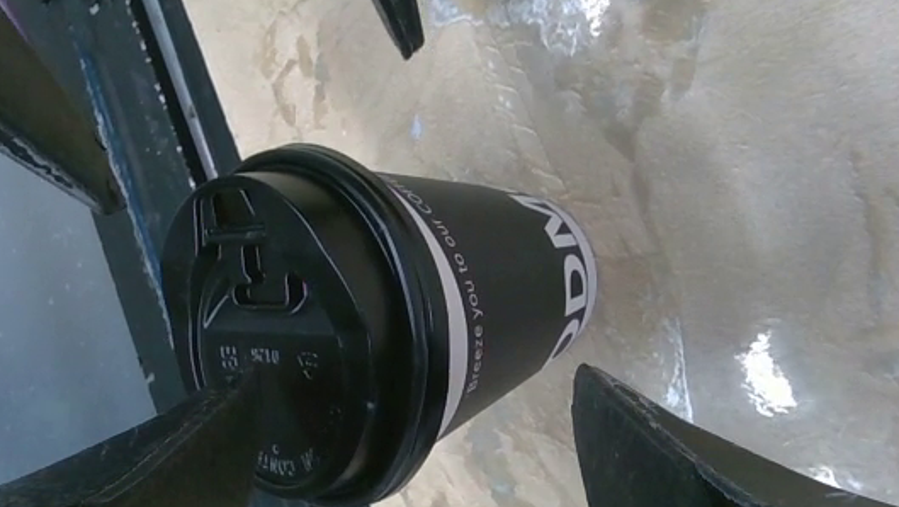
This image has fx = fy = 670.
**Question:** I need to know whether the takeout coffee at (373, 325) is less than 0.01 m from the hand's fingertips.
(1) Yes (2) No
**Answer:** (2)

